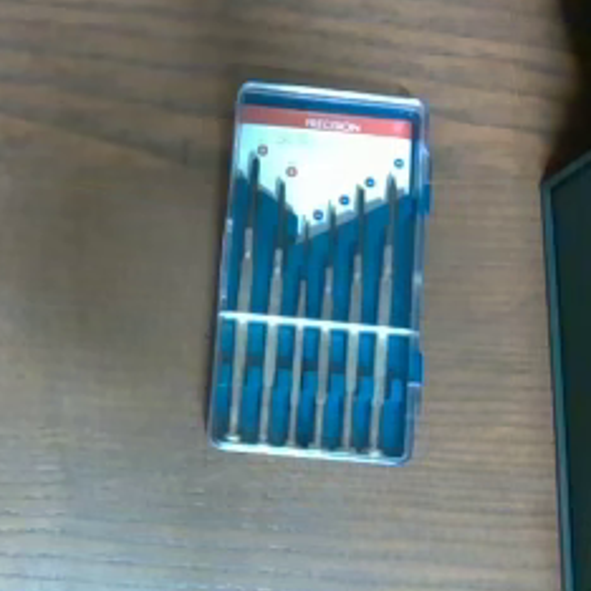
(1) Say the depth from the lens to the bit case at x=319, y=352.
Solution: 28.7 cm
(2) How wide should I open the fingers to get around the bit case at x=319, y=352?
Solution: 7.2 cm
